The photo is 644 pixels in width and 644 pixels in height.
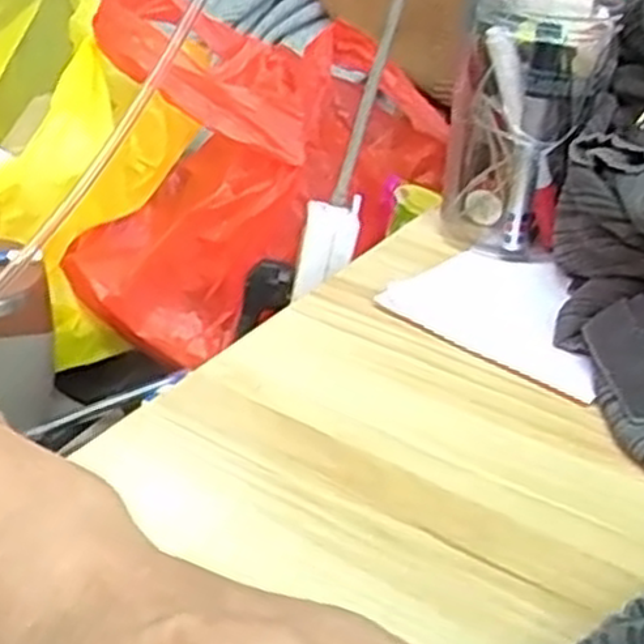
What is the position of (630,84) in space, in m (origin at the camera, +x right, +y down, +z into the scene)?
(0.183, -0.142, 0.583)

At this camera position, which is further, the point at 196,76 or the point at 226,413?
the point at 196,76

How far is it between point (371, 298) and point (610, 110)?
0.608 feet

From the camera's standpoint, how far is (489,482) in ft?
1.372

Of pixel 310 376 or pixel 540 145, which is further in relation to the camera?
pixel 540 145

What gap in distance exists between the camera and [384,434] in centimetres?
43.7

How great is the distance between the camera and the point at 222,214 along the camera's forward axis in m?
0.640

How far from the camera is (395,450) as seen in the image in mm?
429

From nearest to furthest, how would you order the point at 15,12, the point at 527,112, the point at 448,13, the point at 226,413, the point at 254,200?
the point at 226,413
the point at 527,112
the point at 254,200
the point at 15,12
the point at 448,13

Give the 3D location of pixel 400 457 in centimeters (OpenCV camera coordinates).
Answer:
(3.4, 6.0, 42.6)

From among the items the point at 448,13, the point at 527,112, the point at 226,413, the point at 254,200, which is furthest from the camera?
the point at 448,13

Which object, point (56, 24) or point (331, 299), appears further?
point (56, 24)

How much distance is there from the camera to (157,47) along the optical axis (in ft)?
1.995

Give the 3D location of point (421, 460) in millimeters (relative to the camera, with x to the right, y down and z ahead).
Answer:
(43, 61, 425)

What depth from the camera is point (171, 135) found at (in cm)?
66.3

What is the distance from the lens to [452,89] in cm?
87.0

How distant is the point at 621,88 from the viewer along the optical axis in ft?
1.916

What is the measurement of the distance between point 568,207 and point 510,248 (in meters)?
0.058

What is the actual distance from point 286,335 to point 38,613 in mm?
334

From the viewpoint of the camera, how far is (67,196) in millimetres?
609

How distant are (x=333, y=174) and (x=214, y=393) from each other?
365 millimetres

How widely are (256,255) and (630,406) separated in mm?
282

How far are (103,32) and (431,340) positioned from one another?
1.008 feet
